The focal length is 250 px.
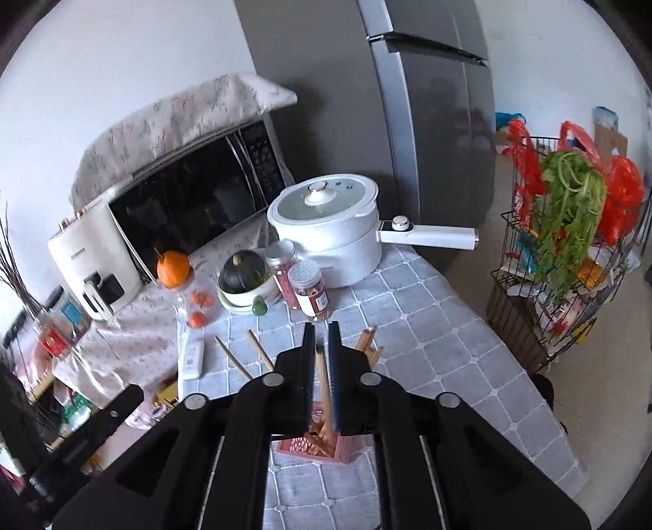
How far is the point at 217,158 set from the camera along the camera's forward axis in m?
0.531

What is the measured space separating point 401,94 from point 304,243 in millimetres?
388

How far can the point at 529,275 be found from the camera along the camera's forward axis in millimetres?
421

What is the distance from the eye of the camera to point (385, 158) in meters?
0.579

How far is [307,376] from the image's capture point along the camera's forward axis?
0.083 meters

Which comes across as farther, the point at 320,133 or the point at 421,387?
the point at 320,133

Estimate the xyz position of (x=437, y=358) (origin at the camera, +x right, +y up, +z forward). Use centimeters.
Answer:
(19.3, -14.8, 36.9)

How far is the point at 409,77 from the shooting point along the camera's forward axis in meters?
0.397

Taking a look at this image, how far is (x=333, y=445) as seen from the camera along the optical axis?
0.777 feet

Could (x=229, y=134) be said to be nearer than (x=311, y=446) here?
No

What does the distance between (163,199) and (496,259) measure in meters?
1.191

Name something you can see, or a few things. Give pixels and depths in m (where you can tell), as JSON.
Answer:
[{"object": "wooden chopstick", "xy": [322, 379]}, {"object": "holder", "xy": [314, 447], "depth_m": 0.237}]

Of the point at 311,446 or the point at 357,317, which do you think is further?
the point at 357,317

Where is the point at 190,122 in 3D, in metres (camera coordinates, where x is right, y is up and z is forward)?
(-0.295, 0.333, 0.437)

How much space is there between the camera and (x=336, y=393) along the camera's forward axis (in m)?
0.075

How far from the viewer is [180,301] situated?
51.0 cm

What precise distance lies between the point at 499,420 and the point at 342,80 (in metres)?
0.776

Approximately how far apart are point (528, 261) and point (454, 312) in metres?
0.223
